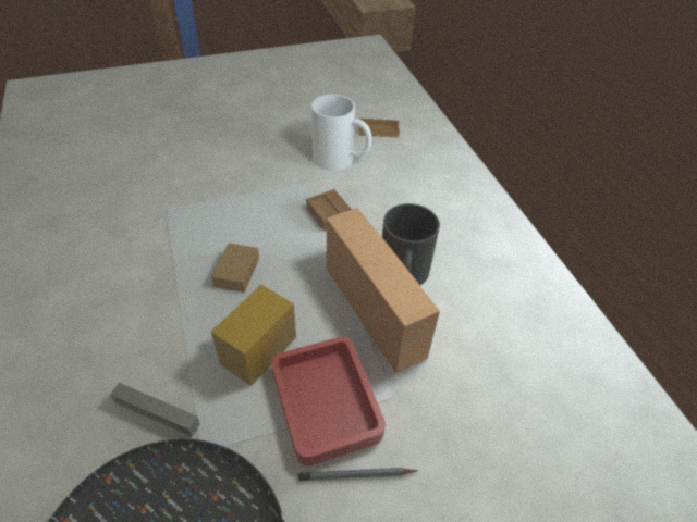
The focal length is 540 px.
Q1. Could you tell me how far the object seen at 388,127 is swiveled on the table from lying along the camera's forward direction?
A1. 89°

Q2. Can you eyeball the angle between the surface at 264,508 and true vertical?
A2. 60°

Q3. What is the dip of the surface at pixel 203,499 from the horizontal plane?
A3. 0°

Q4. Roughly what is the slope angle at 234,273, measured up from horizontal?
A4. 0°

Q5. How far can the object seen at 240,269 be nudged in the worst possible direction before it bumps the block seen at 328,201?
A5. 11 centimeters

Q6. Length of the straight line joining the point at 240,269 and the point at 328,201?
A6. 20 centimeters

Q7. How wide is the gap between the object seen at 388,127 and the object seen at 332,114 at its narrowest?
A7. 5 centimeters

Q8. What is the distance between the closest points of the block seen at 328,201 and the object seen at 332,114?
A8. 8 centimeters

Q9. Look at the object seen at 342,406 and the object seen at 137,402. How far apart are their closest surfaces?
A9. 10 centimeters

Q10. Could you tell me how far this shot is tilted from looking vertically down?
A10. 42°

